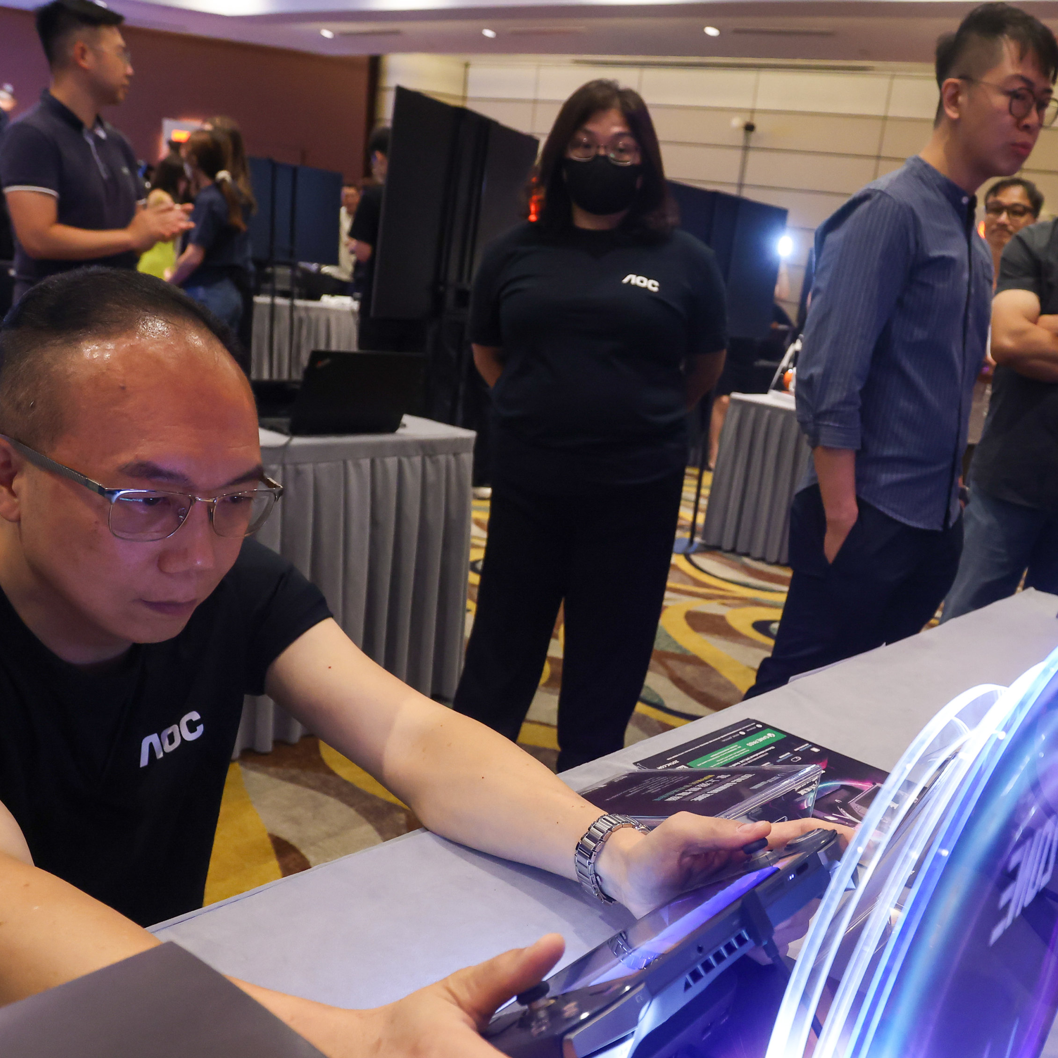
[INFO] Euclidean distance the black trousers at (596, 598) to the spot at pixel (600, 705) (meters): 0.21
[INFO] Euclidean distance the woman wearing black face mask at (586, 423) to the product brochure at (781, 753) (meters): 1.01
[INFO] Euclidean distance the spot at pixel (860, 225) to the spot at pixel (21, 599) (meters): 1.37
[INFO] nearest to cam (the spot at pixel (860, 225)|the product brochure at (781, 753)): product brochure at (781, 753)
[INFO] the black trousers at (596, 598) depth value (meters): 2.32
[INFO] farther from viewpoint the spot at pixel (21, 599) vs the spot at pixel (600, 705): spot at pixel (600, 705)
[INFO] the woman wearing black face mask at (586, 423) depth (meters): 2.18
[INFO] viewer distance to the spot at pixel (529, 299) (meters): 2.18
